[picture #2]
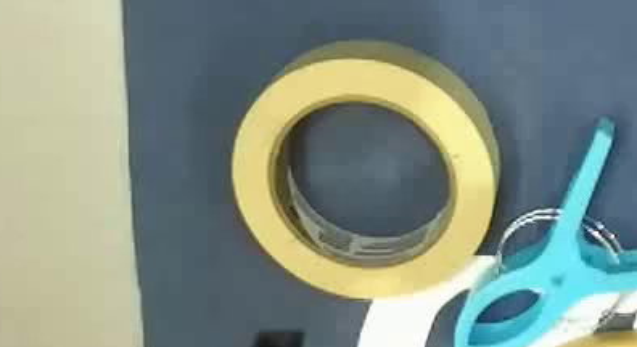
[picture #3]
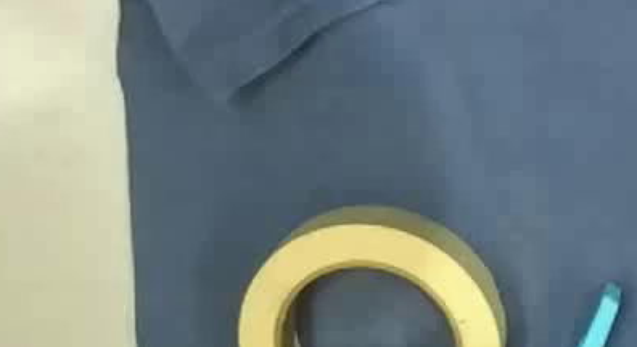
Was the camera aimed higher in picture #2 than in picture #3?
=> no
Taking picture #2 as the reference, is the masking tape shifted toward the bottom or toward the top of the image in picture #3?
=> toward the bottom
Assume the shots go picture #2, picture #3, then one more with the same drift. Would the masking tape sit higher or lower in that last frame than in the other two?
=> lower
